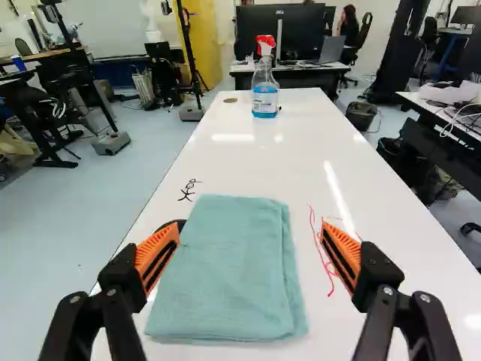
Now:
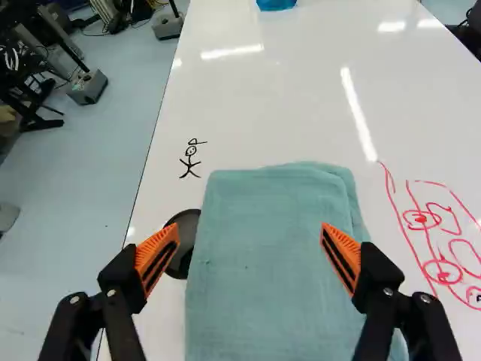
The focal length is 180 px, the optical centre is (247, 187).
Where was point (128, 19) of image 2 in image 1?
[162, 103]
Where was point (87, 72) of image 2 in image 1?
[115, 132]
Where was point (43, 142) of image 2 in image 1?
[50, 177]
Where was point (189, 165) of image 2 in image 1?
[186, 194]
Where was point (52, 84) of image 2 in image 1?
[80, 134]
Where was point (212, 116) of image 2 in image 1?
[209, 169]
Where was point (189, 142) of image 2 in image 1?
[190, 180]
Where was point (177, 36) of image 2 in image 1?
[197, 121]
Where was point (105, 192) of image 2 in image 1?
[90, 231]
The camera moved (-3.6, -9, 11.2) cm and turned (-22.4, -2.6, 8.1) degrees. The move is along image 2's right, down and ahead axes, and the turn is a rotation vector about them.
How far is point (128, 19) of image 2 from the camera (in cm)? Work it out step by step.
Match in image 1: (162, 103)
Lens distortion: too large to triangulate
Depth ≈ 260.1 cm
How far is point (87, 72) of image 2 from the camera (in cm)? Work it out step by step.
Match in image 1: (115, 132)
Lens distortion: small
Corrected for the turn = (115, 132) rotated by (22.4, 2.6, -8.1) degrees = (90, 68)
Disparity in y = 68 - 72 = -4 px, too small to triangulate
Depth ≈ 177.8 cm
